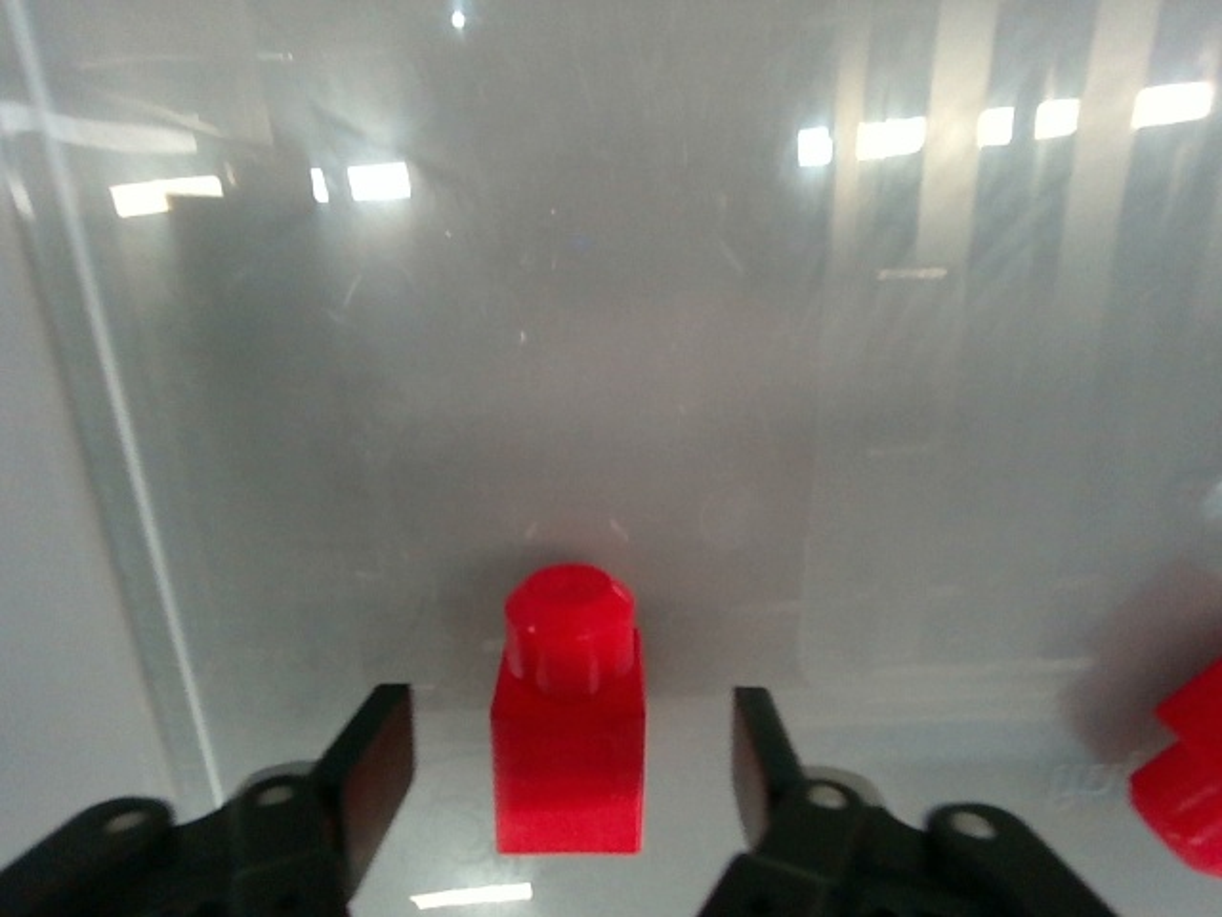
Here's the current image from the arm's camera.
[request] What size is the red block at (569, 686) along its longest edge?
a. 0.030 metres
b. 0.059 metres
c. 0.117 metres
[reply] b
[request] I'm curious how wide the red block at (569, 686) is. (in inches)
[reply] 1.2 inches.
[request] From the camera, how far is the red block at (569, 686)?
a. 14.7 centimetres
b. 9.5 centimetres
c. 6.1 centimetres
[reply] a
